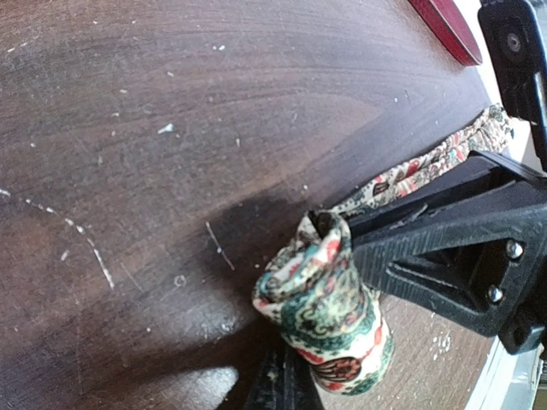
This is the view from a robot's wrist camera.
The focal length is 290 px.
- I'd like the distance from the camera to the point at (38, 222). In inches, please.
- About 2.4 in
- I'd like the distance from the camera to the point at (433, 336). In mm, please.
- About 161 mm
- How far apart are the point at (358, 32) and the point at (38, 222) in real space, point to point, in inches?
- About 8.5 in
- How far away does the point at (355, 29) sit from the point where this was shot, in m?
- About 0.175 m
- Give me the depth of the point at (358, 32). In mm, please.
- About 176 mm
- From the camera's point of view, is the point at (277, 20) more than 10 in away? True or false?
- False
